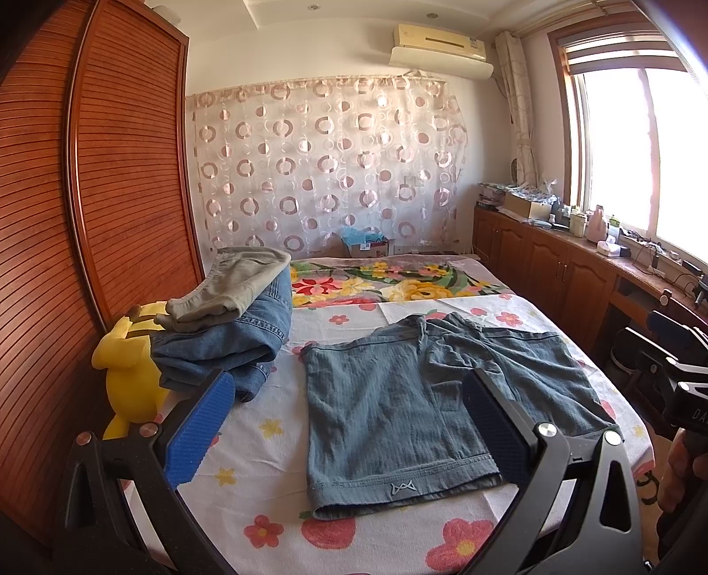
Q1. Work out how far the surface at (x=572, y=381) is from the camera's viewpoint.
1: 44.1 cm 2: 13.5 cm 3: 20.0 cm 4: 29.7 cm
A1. 4

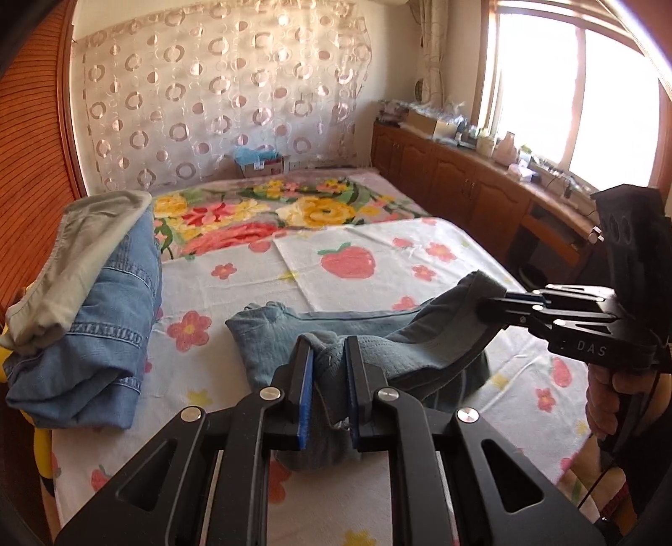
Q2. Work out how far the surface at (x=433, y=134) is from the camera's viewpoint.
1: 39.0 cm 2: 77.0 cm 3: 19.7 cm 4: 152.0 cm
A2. 4

